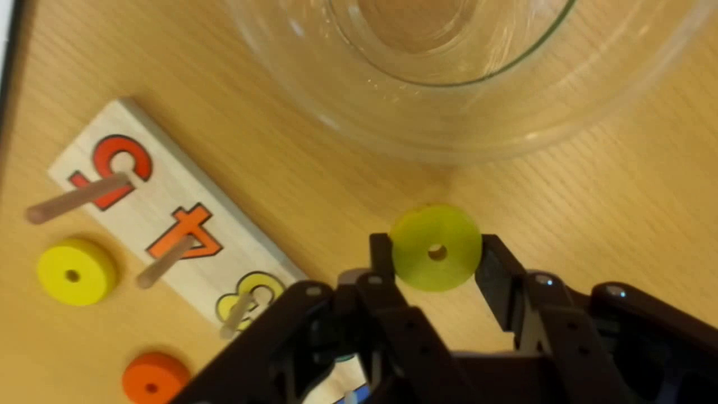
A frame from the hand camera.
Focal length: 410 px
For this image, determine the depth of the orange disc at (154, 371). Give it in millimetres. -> 235 millimetres.
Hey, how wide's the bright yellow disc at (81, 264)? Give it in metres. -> 0.040 metres.
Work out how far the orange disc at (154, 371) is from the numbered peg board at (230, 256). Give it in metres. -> 0.092 metres.
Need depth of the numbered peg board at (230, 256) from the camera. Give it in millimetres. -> 206 millimetres.
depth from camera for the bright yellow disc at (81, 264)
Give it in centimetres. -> 21.2 centimetres.
